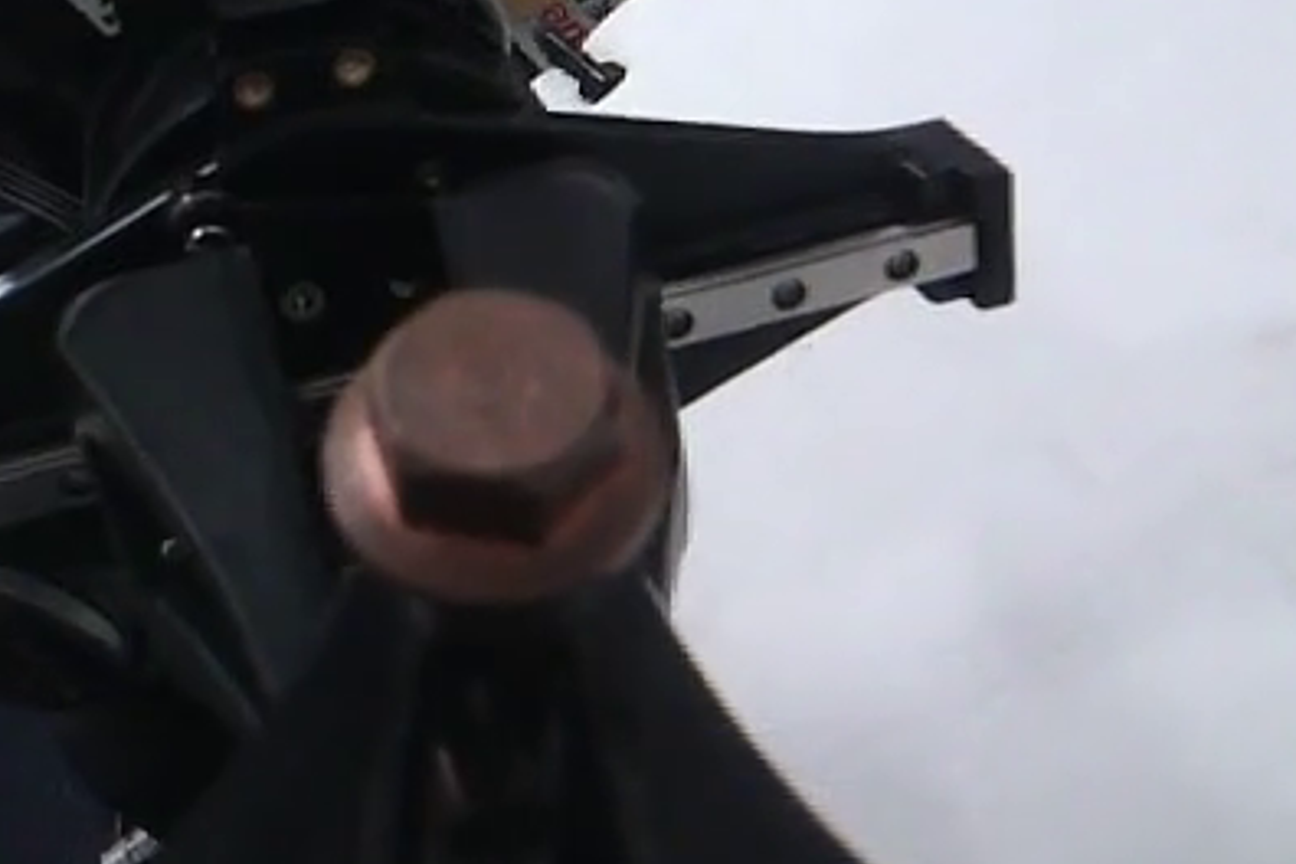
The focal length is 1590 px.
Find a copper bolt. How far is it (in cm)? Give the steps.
Location: (499, 469)
Edge pixels: (379, 346), (606, 573)
Size in pixels = √((606 − 379)² + (573 − 346)²) = 321 px
Actual size ≈ 2.0 cm
Depth = focal length × actual size ÷ size in pixels = 1590 × 2.0 ÷ 321 = 9.9 cm
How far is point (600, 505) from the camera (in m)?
0.097
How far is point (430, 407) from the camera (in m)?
0.096
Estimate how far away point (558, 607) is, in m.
0.103
